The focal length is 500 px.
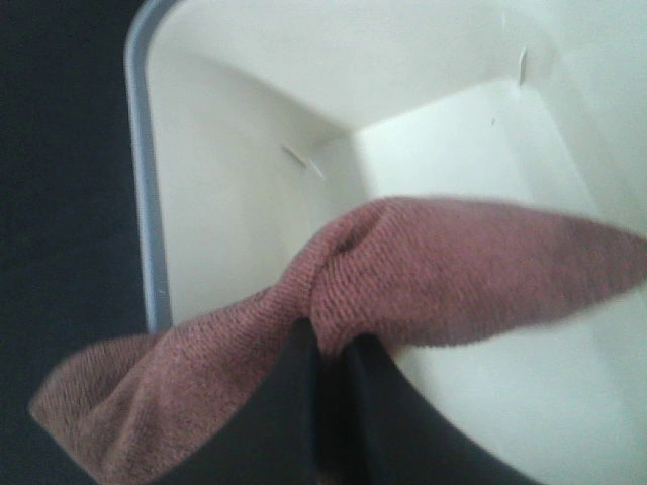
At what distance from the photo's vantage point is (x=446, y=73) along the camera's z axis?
0.402 meters

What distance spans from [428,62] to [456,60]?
0.024 m

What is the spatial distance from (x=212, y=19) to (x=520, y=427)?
329 mm

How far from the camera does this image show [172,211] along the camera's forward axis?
0.877ft

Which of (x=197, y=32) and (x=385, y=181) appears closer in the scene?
(x=197, y=32)

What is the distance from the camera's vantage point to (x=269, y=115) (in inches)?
15.38

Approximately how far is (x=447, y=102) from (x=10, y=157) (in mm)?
496

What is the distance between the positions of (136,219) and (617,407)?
432 millimetres

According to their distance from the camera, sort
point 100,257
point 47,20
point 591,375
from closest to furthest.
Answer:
point 591,375 < point 100,257 < point 47,20

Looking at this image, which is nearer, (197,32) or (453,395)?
(197,32)

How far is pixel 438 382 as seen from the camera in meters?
0.368

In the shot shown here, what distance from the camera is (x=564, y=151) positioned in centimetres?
38.2

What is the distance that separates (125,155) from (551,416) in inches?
17.97

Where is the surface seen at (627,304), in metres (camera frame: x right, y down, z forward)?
(0.204, 0.053, 0.343)

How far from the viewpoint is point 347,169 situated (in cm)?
44.1

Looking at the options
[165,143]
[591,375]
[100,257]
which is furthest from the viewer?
[100,257]

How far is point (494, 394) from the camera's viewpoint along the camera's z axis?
35.4cm

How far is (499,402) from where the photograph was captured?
35.1 cm

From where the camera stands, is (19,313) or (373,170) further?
(19,313)

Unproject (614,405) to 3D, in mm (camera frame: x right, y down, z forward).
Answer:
(187, 116, 329)

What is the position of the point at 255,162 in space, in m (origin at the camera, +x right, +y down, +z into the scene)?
(-0.052, -0.048, 0.384)

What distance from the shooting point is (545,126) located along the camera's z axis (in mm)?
392

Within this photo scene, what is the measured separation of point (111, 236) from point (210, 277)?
27.1cm
